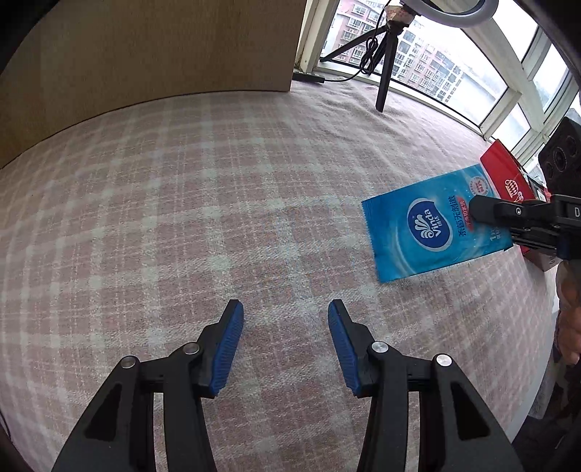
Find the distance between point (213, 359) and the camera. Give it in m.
0.073 m
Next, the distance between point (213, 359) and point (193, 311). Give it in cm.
5.5 cm
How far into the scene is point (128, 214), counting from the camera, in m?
0.136 m
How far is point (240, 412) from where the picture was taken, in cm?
9.8 cm
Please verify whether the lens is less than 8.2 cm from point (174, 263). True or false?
false
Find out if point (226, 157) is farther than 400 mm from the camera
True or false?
false
